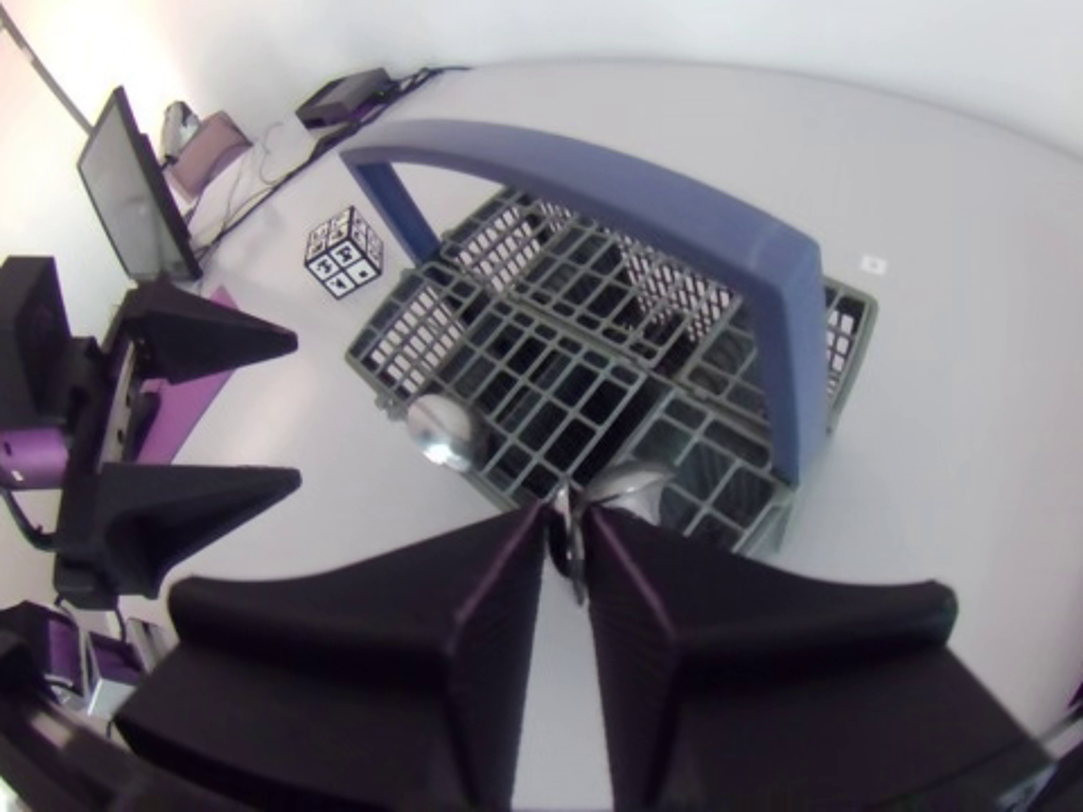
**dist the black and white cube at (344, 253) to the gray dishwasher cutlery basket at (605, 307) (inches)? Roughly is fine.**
The real-world distance between the black and white cube at (344, 253) and the gray dishwasher cutlery basket at (605, 307) is approximately 14 in.

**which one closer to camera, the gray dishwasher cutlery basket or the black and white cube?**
Of the gray dishwasher cutlery basket and the black and white cube, nearest the camera position is the gray dishwasher cutlery basket.

